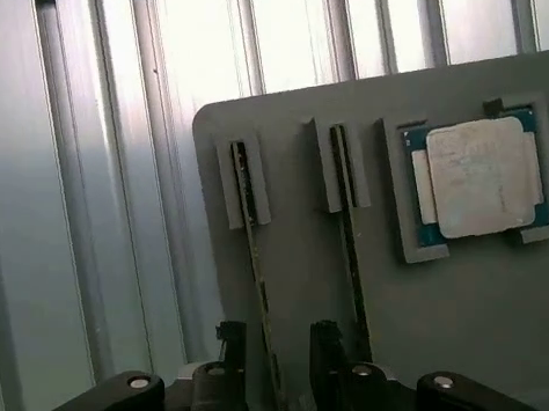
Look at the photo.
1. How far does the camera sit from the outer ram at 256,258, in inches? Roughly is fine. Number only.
7
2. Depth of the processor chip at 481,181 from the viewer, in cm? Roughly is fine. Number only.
18
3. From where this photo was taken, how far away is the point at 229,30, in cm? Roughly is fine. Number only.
19
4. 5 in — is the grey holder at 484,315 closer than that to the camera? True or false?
false
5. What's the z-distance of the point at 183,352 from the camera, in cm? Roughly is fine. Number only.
19
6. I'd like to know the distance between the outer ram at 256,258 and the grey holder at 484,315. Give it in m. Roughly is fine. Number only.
0.10
